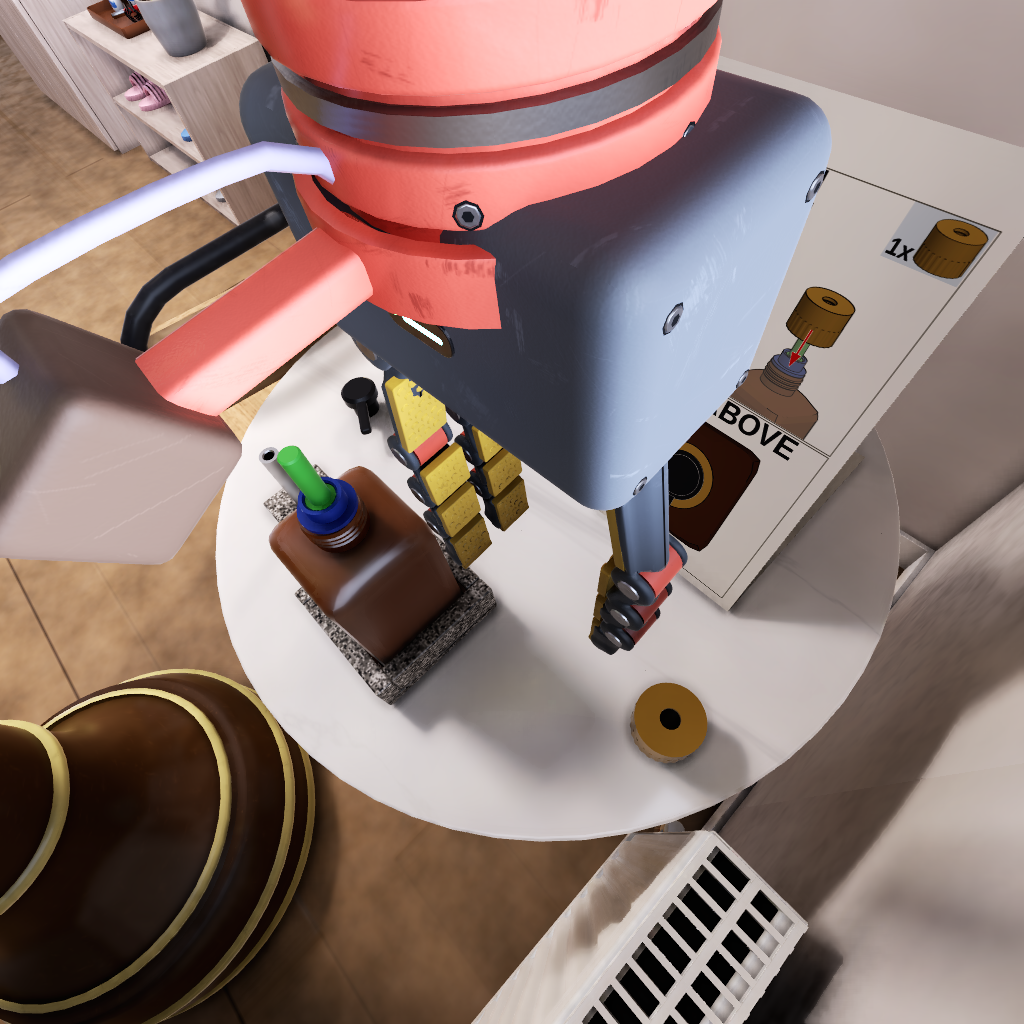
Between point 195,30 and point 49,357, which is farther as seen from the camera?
point 195,30

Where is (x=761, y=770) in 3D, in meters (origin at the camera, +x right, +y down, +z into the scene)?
(0.166, 0.172, 0.376)

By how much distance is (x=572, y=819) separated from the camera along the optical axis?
37.3 centimetres

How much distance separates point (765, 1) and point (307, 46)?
94.6cm

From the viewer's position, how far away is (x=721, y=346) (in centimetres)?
9.3

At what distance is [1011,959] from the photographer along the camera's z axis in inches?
9.15

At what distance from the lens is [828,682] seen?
0.40 m

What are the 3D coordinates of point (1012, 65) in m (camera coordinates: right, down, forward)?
(0.525, -0.468, 0.593)

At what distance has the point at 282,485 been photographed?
0.48 m

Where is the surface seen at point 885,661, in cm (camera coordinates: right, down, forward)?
(52.0, 20.8, 78.7)

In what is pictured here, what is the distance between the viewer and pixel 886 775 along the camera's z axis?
1.596ft

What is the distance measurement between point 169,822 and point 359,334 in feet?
3.17

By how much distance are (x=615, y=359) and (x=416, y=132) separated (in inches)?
1.39

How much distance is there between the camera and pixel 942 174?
27.2 cm

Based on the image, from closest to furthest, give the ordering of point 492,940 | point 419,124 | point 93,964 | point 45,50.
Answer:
point 419,124 → point 93,964 → point 492,940 → point 45,50

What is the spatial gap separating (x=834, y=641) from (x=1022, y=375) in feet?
2.15

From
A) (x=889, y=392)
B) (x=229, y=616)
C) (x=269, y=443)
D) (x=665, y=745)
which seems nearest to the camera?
(x=889, y=392)

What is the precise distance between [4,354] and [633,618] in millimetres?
163

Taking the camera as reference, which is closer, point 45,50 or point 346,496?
point 346,496

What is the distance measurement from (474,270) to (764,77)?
34.0 centimetres

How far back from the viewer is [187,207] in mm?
2114

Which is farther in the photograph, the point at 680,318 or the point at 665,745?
the point at 665,745

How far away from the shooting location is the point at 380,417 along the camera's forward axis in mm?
561
